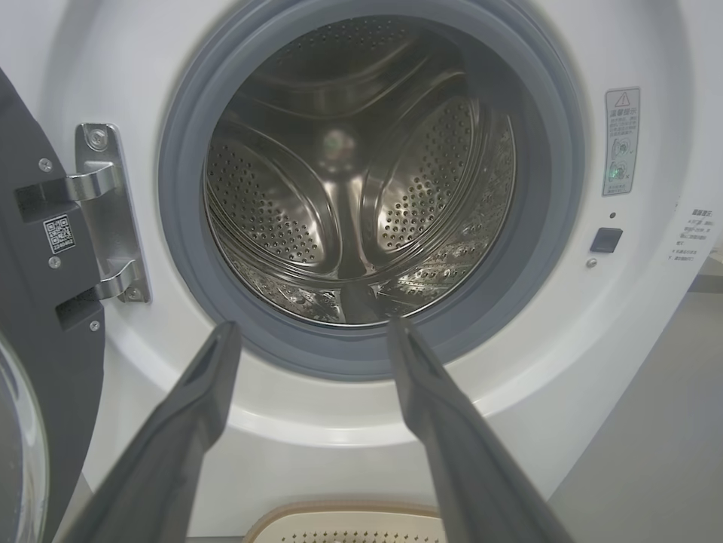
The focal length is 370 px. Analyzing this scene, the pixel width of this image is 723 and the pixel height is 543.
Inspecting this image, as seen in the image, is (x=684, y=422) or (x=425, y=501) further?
(x=684, y=422)

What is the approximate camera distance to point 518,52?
23.5cm

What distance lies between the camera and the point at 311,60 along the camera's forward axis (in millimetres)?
468

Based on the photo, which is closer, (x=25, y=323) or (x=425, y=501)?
(x=25, y=323)

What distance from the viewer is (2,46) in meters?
0.175

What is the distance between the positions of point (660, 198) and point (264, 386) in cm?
37.5

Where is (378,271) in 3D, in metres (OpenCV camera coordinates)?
(0.030, 0.000, 0.680)

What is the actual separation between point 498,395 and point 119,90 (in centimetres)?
42.5

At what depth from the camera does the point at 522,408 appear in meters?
0.404

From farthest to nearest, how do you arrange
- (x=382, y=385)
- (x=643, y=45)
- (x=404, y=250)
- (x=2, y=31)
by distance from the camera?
(x=404, y=250), (x=382, y=385), (x=643, y=45), (x=2, y=31)

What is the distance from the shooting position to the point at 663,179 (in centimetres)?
29.5

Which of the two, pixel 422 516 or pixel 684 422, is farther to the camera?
pixel 684 422

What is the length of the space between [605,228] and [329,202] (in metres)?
0.393

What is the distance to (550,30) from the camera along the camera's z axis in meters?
0.234

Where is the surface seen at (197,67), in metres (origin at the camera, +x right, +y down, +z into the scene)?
(-0.099, -0.125, 0.213)

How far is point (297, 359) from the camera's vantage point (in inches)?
13.80

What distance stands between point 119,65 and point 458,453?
0.266 metres

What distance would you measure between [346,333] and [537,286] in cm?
18.9

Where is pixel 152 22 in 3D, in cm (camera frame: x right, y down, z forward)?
(-12.1, -14.6, 19.7)

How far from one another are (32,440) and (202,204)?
178mm

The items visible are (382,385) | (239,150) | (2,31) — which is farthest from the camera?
(239,150)

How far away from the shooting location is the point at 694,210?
0.990 ft

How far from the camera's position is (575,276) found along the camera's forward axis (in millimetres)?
344
